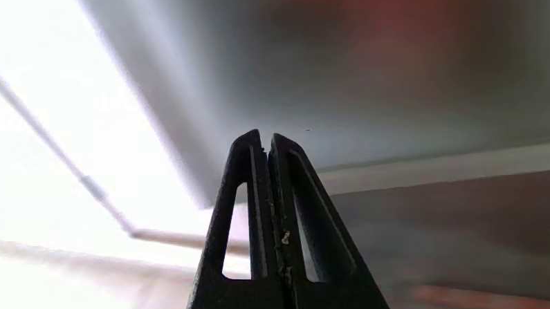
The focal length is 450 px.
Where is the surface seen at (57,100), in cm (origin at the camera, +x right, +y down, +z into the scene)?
(-49.9, -12.5, 100.1)

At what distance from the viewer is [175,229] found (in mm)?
1382

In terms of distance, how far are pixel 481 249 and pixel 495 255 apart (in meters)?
0.022

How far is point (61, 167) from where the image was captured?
3.916ft

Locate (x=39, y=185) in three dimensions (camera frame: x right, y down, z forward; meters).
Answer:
(-0.719, 0.095, 1.323)

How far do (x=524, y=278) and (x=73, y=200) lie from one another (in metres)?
1.170

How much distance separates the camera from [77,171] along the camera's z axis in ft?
3.957

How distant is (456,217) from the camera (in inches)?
23.43

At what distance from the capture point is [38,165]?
1.222 metres

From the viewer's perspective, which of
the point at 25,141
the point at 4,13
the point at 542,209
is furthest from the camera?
the point at 25,141

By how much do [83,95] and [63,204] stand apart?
1.883 feet

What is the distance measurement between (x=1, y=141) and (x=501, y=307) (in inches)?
47.73

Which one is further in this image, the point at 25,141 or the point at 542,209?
the point at 25,141

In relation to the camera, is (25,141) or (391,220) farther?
(25,141)

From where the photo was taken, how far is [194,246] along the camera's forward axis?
1358 mm

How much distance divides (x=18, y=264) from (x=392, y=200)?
170.0 centimetres

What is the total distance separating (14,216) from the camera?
160.7 cm

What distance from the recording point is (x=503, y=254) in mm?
633

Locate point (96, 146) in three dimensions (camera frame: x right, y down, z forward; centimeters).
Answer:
(-45.3, -2.1, 111.4)

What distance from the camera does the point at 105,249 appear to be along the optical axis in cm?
157.7

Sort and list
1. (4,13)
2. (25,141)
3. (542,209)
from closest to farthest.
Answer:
1. (542,209)
2. (4,13)
3. (25,141)

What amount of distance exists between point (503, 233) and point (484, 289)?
0.576 ft

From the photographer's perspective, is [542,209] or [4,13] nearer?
[542,209]
